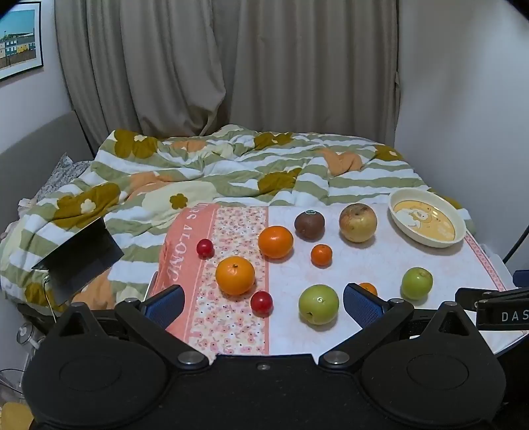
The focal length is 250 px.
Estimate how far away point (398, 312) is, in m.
0.083
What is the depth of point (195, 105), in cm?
127.5
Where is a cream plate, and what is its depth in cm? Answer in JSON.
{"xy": [419, 218], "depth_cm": 48.5}
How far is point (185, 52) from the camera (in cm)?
106.1
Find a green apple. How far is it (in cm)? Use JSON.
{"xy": [318, 303], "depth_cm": 30.0}
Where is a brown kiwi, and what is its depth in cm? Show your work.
Pixel: (309, 224)
Edge pixels: (294, 223), (324, 225)
Apparent span = √((324 - 294)² + (225 - 223)²) = 30 px
Real span ≈ 5.6 cm
Distance from the camera = focal length × real span / apparent span = 250 × 5.6 / 30 = 46.7 cm
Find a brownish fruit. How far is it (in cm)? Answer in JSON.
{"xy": [357, 218], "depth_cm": 41.1}
